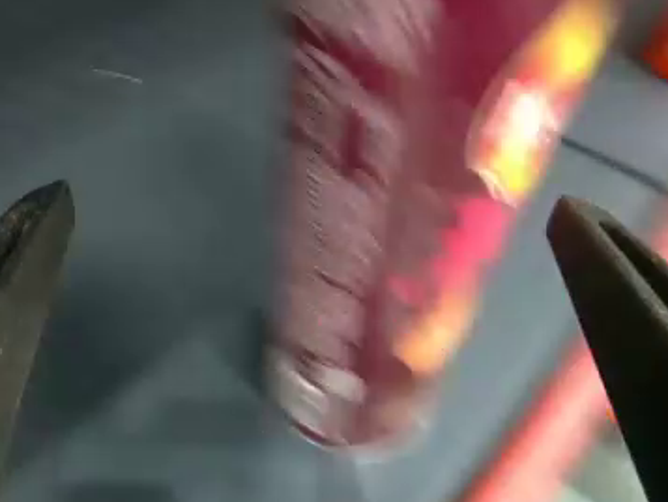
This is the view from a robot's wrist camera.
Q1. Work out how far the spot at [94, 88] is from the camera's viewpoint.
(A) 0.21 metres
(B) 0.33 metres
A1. B

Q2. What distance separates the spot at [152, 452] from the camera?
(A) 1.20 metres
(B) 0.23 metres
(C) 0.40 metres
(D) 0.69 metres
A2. B

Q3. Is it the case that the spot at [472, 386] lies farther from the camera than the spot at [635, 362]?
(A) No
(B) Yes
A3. B

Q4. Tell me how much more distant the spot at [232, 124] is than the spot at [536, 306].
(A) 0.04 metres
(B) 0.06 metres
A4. B

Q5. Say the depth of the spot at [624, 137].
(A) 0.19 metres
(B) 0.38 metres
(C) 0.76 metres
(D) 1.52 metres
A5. B

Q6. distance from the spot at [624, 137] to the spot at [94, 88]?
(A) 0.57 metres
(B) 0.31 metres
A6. B

